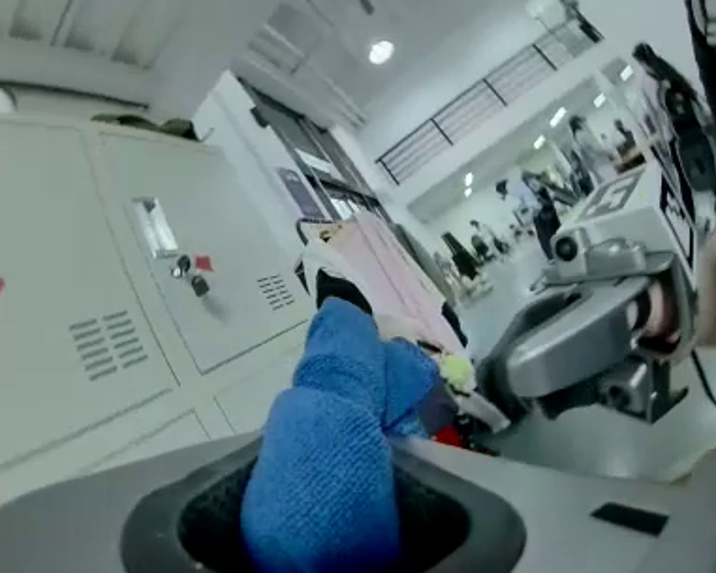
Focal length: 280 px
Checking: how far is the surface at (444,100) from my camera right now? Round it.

About 515 centimetres.

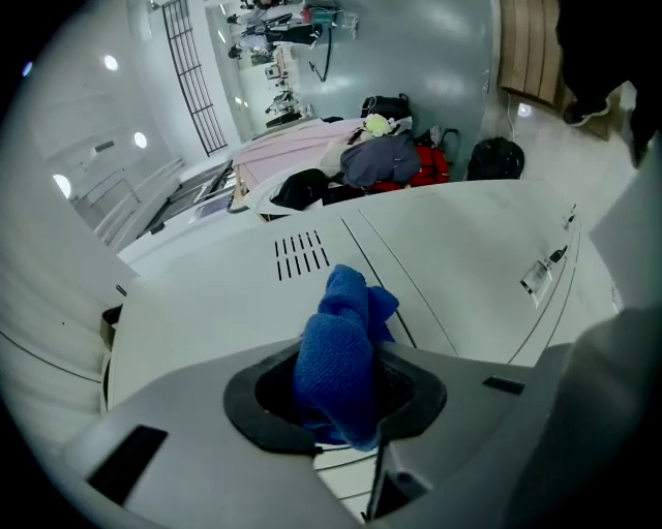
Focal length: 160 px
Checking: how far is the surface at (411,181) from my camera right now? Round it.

About 68 centimetres.

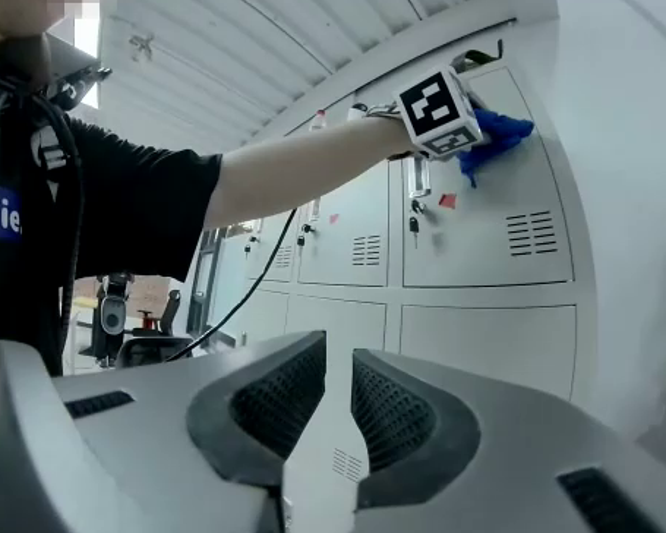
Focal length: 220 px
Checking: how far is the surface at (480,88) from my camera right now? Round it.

About 30 centimetres.

